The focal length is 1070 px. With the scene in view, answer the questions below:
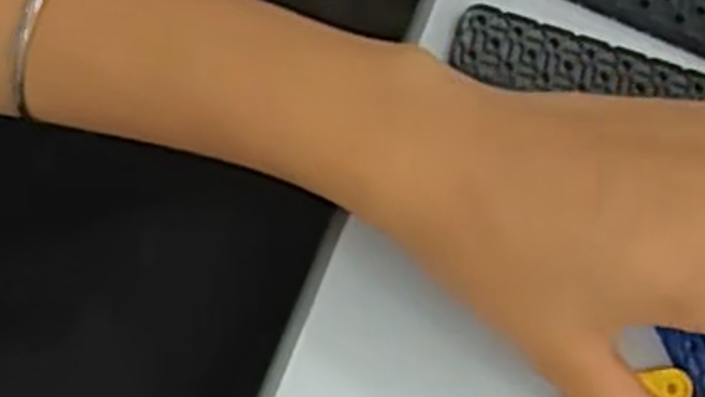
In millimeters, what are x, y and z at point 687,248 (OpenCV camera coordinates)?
(84, 13, 279)

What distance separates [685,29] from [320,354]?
168mm

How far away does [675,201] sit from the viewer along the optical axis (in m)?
0.286

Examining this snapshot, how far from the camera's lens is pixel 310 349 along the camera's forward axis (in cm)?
32.9

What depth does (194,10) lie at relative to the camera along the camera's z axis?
0.309 m

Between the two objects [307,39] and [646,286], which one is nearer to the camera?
[646,286]

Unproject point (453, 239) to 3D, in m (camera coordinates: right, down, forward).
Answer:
(0.027, 0.011, 0.292)

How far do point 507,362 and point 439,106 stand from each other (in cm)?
9.0

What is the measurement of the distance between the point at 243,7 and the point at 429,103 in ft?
0.205

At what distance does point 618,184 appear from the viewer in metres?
0.290

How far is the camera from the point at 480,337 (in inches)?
13.34

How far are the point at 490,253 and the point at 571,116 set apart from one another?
48 mm

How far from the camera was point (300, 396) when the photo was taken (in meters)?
0.328

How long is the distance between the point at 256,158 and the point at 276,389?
0.072m

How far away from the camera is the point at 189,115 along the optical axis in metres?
0.309

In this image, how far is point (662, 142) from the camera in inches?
11.89

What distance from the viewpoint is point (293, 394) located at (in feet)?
1.076

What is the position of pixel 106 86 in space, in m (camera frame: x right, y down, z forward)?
(-0.073, -0.033, 0.316)
